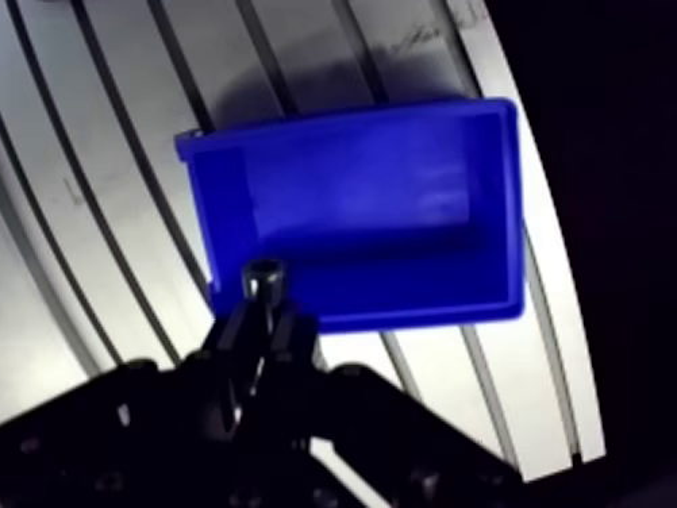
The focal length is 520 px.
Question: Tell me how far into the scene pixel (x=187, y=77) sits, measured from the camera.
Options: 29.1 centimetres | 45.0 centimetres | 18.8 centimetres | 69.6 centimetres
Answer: 29.1 centimetres

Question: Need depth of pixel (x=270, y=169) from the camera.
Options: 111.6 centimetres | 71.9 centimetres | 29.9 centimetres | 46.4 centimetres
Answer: 29.9 centimetres

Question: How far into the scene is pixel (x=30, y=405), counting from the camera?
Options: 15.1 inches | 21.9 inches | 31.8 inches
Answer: 15.1 inches

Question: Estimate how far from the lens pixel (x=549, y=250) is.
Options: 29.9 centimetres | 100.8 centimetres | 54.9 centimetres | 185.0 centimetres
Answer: 29.9 centimetres

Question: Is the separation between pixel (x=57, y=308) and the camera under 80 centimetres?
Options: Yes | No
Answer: Yes

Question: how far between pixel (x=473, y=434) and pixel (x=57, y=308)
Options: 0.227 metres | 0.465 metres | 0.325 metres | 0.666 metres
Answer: 0.325 metres

